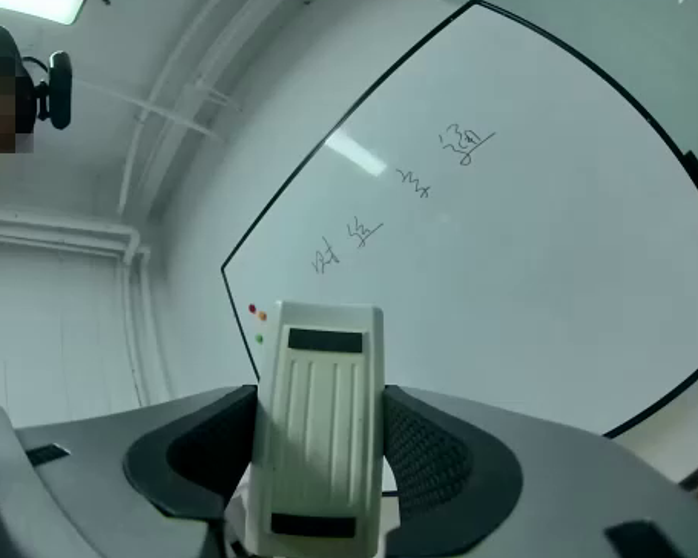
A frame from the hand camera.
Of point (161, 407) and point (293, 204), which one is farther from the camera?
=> point (293, 204)
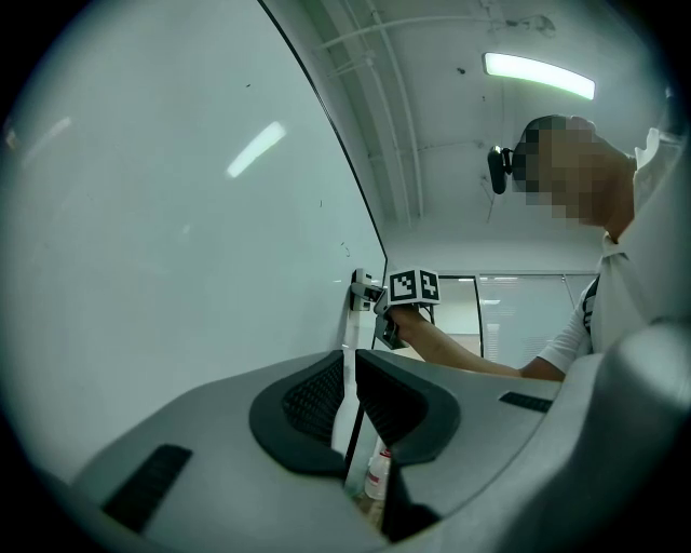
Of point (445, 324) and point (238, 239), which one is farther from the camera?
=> point (445, 324)
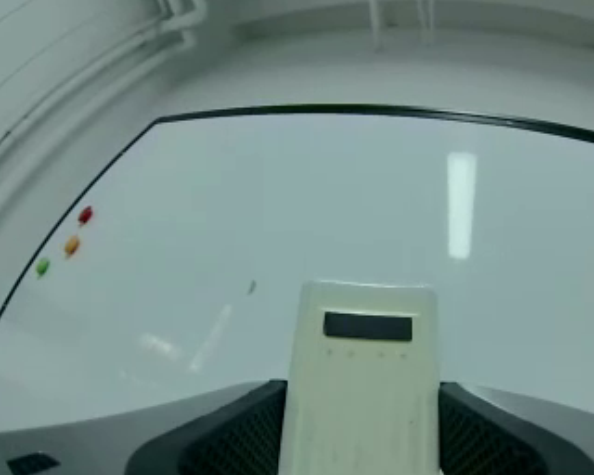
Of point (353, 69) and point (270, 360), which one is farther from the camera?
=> point (353, 69)
